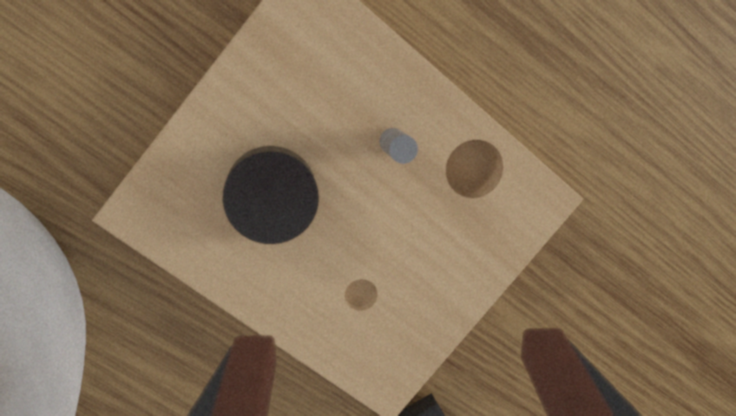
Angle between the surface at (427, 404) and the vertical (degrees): 1°
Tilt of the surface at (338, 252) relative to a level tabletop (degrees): 0°
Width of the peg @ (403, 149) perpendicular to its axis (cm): 0.9 centimeters
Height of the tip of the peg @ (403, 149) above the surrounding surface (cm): 1.9 centimeters
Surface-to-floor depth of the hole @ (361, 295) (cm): 0.4 centimeters
